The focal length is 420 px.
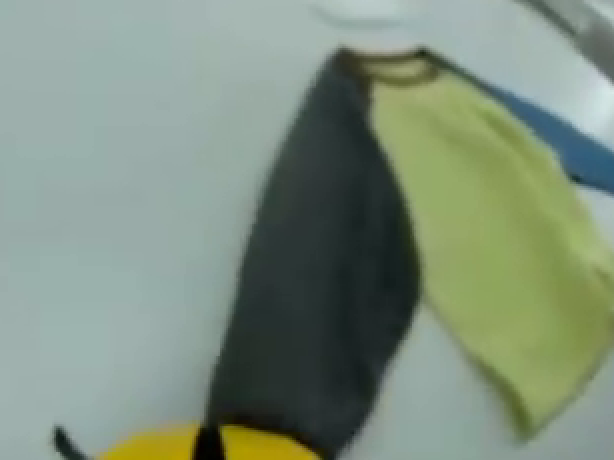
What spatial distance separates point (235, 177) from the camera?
30.1 cm

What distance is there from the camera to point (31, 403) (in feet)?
0.57

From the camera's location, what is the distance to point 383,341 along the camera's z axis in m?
0.25

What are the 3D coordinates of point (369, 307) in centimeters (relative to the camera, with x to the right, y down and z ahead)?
(3.8, 4.5, 25.1)

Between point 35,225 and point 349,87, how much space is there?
295 millimetres

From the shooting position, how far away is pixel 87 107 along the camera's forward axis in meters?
0.31

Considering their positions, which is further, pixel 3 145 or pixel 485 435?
pixel 3 145

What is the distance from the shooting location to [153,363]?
8.25 inches

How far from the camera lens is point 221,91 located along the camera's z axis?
0.36m

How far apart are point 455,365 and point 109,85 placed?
0.35 meters

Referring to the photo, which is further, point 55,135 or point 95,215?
point 55,135

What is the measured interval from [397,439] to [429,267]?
118mm

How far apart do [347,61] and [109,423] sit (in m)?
0.39

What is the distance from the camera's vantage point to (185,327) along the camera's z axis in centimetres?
22.7

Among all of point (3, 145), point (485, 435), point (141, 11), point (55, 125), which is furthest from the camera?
point (141, 11)

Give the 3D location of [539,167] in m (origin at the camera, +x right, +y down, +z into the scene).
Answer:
(0.249, -0.066, 0.399)

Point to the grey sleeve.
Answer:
(319, 261)

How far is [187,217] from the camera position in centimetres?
27.1
